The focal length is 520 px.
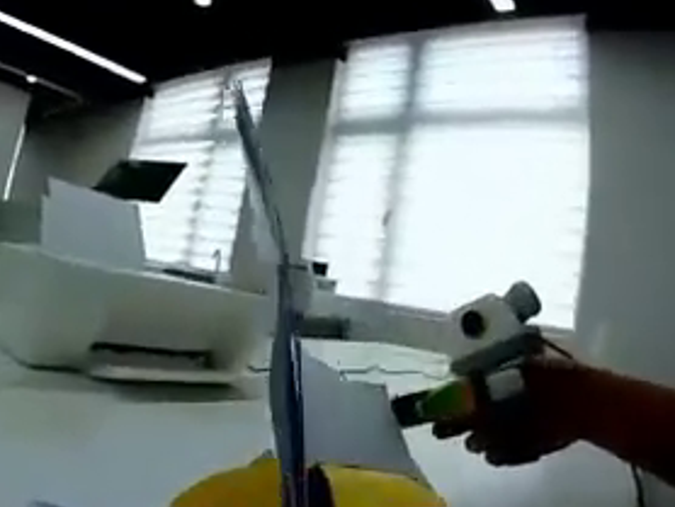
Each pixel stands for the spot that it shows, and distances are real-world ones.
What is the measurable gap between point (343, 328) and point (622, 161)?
183.1 centimetres

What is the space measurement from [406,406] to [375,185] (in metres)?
2.865

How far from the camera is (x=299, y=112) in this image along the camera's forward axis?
3548 mm

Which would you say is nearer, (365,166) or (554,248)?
(554,248)

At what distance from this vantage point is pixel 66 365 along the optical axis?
59.1 centimetres

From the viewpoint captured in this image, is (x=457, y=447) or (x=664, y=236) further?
(x=664, y=236)

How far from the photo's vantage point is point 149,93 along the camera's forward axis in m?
4.757

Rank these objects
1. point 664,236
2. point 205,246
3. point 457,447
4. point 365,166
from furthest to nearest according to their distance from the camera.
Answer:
point 205,246 → point 365,166 → point 664,236 → point 457,447

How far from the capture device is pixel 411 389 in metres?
1.061

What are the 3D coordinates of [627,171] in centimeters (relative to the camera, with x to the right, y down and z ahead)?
(149.7, -39.9, 229.7)

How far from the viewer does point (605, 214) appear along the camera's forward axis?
233.3 centimetres

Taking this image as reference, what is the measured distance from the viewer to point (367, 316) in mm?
2978

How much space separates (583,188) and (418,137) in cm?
106.6

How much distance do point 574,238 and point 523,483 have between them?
220.4cm

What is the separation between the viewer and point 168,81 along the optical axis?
4.467m

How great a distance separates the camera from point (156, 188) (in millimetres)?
2907

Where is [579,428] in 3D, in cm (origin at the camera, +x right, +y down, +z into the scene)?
(20.5, 14.8, 38.0)

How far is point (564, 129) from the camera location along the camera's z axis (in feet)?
8.317

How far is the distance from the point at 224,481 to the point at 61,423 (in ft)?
1.321

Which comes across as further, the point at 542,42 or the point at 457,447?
the point at 542,42

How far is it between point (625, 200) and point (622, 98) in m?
0.569

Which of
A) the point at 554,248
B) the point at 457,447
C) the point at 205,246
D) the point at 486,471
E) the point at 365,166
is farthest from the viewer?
the point at 205,246

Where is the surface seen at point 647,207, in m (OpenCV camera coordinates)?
(1.553, -0.206, 2.211)
